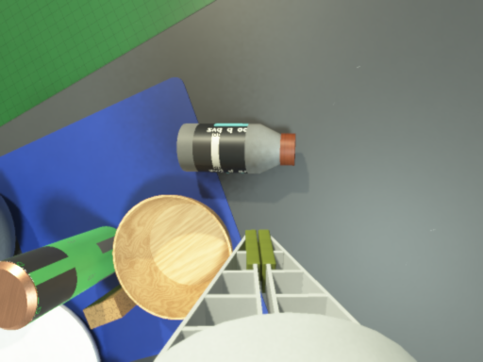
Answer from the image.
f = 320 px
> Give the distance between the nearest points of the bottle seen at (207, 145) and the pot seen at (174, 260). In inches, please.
Roughly 1.0 in.
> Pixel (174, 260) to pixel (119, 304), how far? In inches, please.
Roughly 2.7 in.
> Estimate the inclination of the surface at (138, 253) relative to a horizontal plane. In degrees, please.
Roughly 72°.
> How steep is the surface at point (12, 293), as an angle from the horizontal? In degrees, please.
Roughly 0°.
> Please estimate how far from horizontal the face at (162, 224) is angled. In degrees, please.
Roughly 0°.
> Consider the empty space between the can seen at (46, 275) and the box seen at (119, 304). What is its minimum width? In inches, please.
Roughly 0.6 in.
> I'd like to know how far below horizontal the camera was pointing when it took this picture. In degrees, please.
Roughly 78°.
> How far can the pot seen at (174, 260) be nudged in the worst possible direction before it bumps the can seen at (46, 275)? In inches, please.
Roughly 0.4 in.
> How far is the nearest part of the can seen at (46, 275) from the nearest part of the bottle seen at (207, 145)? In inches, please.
Roughly 4.3 in.
